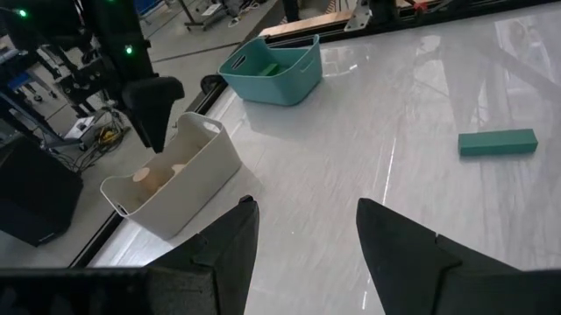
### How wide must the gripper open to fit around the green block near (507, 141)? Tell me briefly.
The green block near (507, 141) is roughly 27mm across.

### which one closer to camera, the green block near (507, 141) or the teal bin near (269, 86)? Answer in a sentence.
Between the green block near (507, 141) and the teal bin near (269, 86), the one more in the foreground is the green block.

